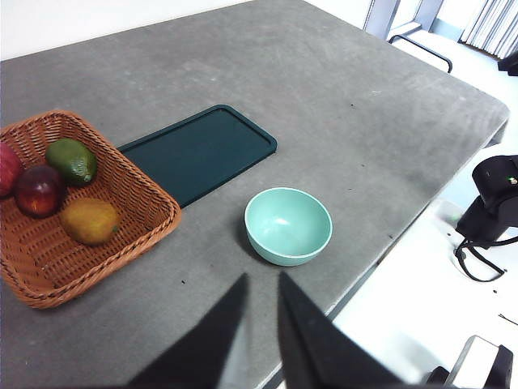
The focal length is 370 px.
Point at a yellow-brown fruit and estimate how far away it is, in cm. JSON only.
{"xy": [89, 221], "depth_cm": 44.4}
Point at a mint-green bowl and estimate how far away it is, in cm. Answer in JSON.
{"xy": [287, 224], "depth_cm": 54.7}
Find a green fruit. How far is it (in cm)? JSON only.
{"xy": [72, 160], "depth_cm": 50.0}
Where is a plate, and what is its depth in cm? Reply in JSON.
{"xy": [197, 151], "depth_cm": 63.3}
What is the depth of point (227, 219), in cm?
54.9
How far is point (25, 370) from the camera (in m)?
0.376
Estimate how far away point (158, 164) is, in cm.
60.0
